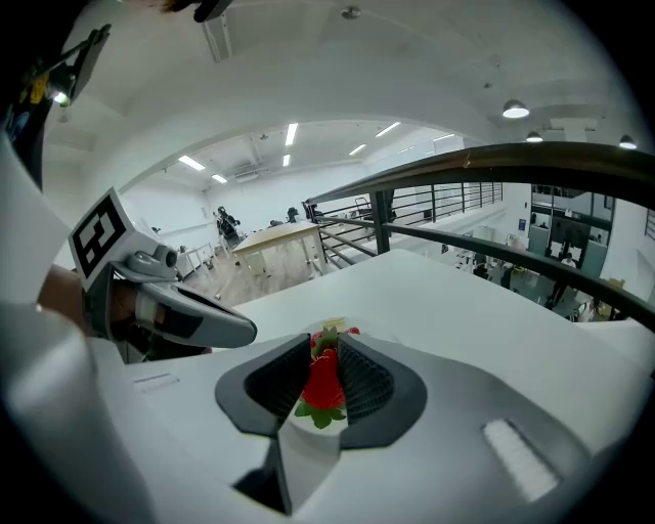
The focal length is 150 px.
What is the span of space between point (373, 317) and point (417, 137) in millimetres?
6590

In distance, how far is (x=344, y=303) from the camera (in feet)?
0.92

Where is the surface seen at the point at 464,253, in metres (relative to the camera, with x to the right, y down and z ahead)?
(4.313, -0.203, 3.905)

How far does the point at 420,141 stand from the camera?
13.389 ft

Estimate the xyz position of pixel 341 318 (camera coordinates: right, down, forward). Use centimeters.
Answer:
(2.2, 9.1, 22.7)

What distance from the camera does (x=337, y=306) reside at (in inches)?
10.93

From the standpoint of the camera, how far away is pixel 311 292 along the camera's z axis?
33.9cm

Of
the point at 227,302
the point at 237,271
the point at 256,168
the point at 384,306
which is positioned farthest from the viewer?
the point at 256,168

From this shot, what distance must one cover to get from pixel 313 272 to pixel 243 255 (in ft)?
4.07

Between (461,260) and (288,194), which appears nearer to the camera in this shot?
(461,260)

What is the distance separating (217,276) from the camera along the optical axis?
331.4 cm

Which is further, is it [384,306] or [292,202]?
[292,202]

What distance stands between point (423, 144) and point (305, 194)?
4.71 metres

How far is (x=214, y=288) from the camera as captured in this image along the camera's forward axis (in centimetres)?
268.2

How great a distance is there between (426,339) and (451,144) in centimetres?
626.6

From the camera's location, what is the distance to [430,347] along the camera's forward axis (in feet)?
0.52

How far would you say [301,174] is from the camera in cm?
559.9
